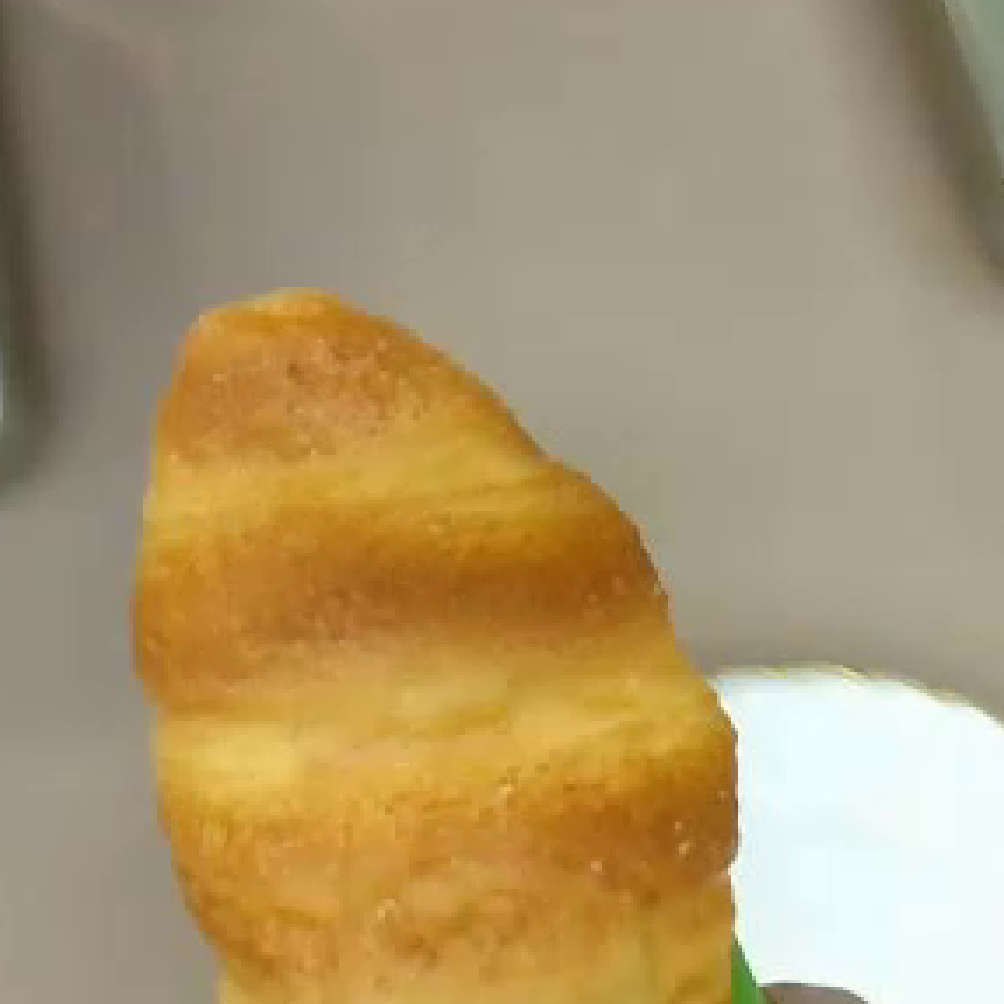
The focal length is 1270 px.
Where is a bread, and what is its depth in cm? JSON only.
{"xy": [446, 757], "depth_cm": 10.5}
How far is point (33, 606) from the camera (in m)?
0.328
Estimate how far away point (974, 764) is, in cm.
28.7
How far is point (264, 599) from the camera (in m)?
0.107
